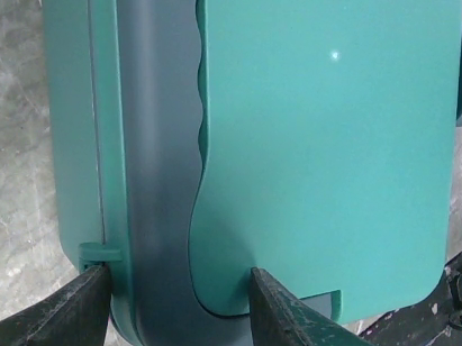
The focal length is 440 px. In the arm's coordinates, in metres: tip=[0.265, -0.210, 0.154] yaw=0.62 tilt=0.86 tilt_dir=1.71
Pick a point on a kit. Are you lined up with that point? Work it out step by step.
Kit: at (332, 119)
Where the gripper would land if lowered straight down: (200, 278)
Gap right in the image ≈ 0.048 m
Gap up in the image ≈ 0.054 m
Image right, in the arm's axes = (cos(yaw), sin(yaw)) = (cos(0.62), sin(0.62)) = (0.814, 0.581)
Image up, in the arm's axes = (-sin(yaw), cos(yaw)) = (-0.581, 0.814)
Move = gap right * image right + gap up * image up = 0.048 * (0.814, 0.581) + 0.054 * (-0.581, 0.814) = (0.008, 0.072) m
Goal = tip + move = (0.265, -0.210) + (0.008, 0.072) = (0.273, -0.138) m
Distance to move = sqrt(0.008^2 + 0.072^2) = 0.072 m
Lined up (within 0.02 m)? 0.072 >= 0.02, so no
